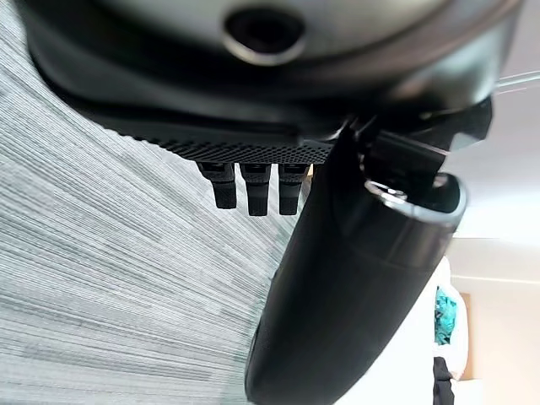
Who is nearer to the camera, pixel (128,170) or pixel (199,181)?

pixel (128,170)

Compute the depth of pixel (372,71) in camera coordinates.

4.7 cm

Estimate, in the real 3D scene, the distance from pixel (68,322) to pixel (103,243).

16.5 cm

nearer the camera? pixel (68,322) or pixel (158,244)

pixel (68,322)

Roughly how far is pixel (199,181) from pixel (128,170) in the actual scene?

18.8 cm

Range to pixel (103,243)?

55.5 cm

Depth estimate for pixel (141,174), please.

60.9 cm

